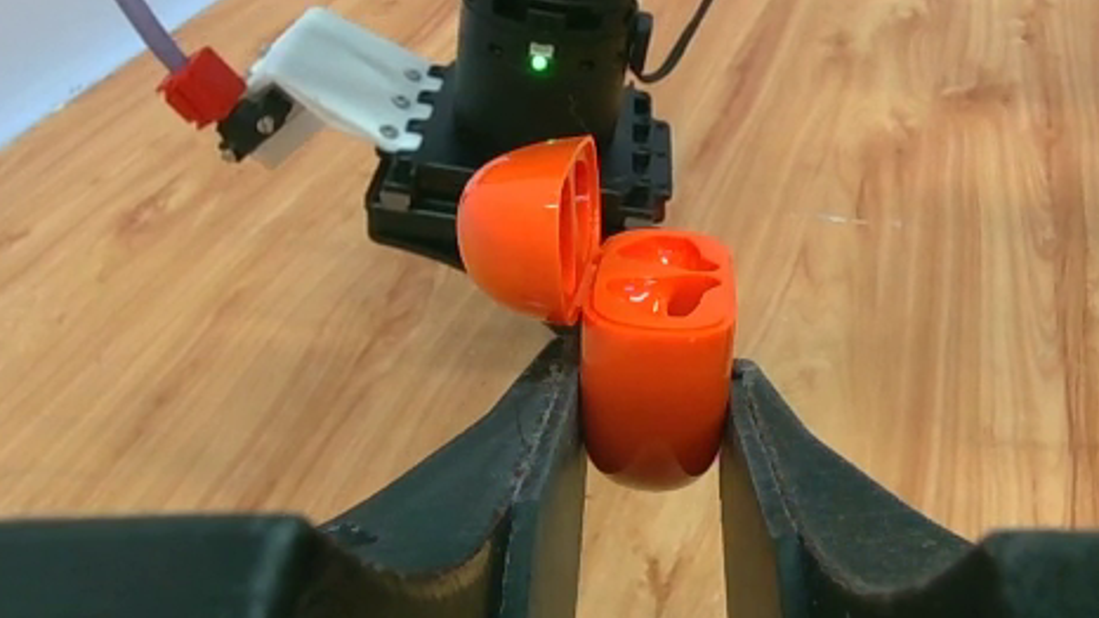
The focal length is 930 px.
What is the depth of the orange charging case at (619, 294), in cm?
12.3
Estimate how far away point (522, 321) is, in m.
0.42
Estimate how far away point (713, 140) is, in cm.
52.8
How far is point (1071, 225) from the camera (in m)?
0.45
